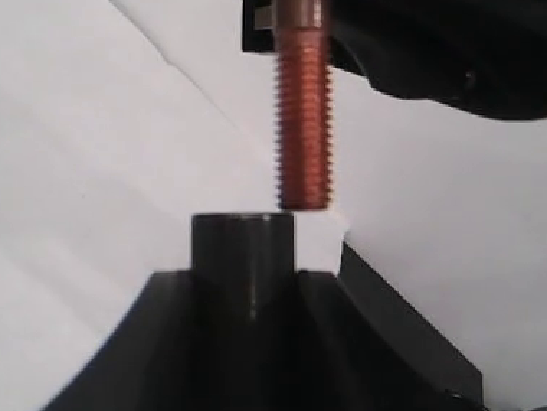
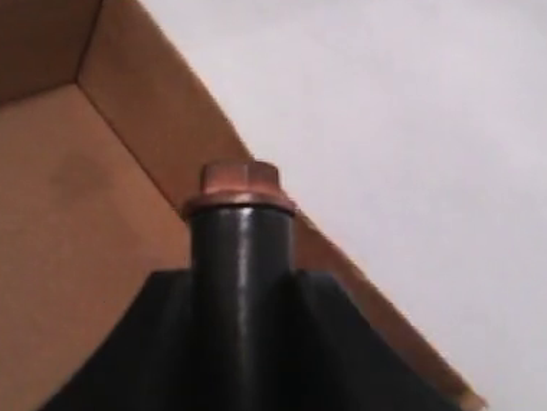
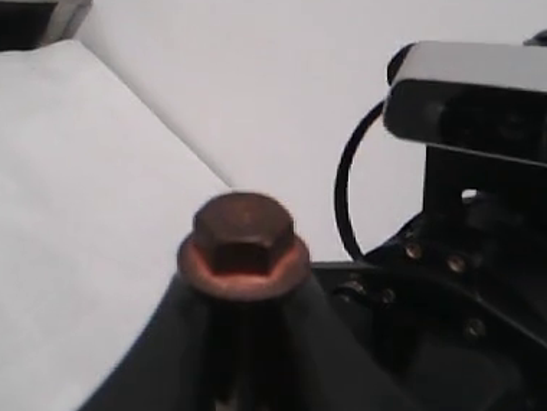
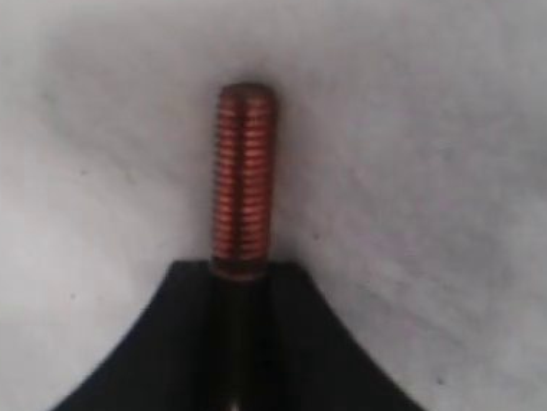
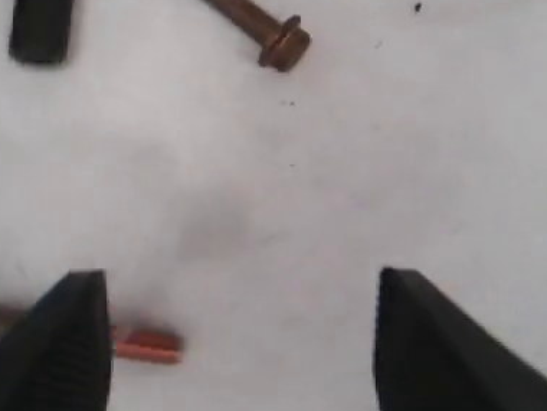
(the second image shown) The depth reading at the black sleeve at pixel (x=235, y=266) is 11 centimetres.
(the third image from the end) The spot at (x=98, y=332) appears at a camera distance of 57 centimetres.
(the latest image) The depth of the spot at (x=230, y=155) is 23 centimetres.
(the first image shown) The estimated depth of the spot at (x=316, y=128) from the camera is 12 centimetres.
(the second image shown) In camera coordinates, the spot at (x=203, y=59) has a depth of 30 centimetres.
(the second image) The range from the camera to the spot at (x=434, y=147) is 33 centimetres.
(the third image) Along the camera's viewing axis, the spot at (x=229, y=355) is 10 centimetres out.
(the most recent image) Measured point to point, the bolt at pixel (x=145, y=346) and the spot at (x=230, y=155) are 6 centimetres apart.
